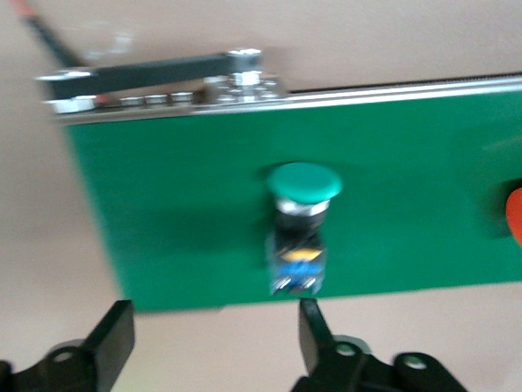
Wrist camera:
> Say whether the arm needs to shift left or right to align with the green button.
right
> In gripper-forward terms, how far away is the green button from the tips?
4.9 centimeters
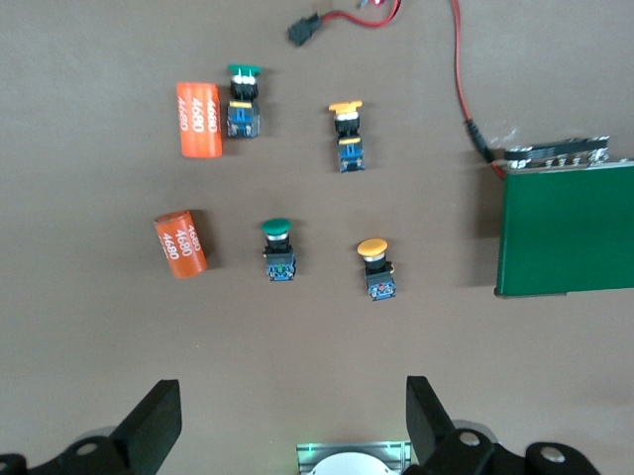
> Say whether the arm needs to shift left or right to align with the orange-capped buttons at (346, 134).
right
> In gripper-forward terms, how far away is the orange-capped buttons at (346, 134) from the tips?
29.0 centimeters
